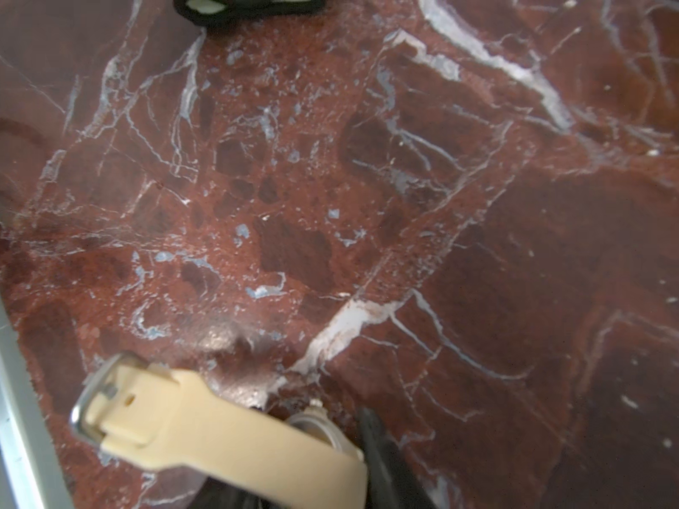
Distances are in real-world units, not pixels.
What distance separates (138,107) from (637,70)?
0.698ft

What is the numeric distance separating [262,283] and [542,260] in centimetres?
10.2

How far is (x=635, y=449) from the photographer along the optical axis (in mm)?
98

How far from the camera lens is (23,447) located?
3.89 inches

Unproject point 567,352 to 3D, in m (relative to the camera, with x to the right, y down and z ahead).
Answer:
(0.074, 0.030, 0.104)

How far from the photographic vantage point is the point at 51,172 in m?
0.12

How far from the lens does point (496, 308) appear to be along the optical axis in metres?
0.11

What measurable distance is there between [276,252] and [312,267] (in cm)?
1.6

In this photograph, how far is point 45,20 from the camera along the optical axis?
0.14m

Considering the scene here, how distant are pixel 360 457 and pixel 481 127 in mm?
122

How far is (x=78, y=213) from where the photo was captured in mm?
118

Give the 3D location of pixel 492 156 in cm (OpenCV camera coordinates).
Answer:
(5.9, -3.6, 12.0)

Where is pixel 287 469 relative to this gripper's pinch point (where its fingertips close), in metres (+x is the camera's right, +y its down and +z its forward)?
(-0.001, -0.008, -0.033)

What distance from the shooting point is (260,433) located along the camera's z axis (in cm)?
6.3

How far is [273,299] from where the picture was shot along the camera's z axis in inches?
4.28

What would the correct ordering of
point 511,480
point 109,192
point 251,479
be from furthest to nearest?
point 109,192 > point 511,480 > point 251,479

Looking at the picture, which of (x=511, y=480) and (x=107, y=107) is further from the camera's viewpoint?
(x=107, y=107)

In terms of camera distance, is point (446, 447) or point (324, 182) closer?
point (446, 447)

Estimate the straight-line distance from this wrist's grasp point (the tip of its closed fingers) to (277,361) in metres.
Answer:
0.02

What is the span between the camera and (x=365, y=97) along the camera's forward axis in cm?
12.7

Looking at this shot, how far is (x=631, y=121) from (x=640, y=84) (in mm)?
16

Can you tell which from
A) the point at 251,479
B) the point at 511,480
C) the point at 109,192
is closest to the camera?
the point at 251,479

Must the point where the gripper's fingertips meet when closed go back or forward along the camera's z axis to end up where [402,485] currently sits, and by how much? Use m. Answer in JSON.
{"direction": "back", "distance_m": 0.030}

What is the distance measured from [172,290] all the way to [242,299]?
31mm

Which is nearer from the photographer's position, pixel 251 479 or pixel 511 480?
pixel 251 479

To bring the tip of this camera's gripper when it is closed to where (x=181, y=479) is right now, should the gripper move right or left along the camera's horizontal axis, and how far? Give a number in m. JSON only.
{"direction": "left", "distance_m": 0.046}

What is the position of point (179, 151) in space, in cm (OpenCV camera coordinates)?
(-7.3, -4.4, 12.3)
